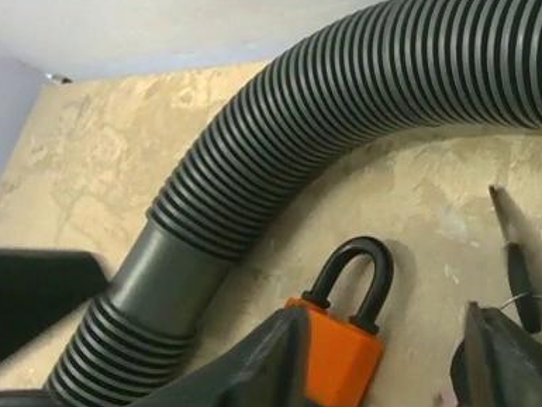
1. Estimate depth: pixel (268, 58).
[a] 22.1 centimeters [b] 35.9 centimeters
b
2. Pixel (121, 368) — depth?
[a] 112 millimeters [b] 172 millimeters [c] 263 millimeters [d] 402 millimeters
c
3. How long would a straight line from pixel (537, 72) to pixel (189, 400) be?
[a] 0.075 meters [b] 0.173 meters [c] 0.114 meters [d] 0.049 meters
c
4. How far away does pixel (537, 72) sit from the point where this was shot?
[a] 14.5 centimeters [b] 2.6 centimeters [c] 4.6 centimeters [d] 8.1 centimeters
a
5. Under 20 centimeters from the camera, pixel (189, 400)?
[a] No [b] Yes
b
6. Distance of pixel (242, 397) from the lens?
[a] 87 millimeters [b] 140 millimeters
a
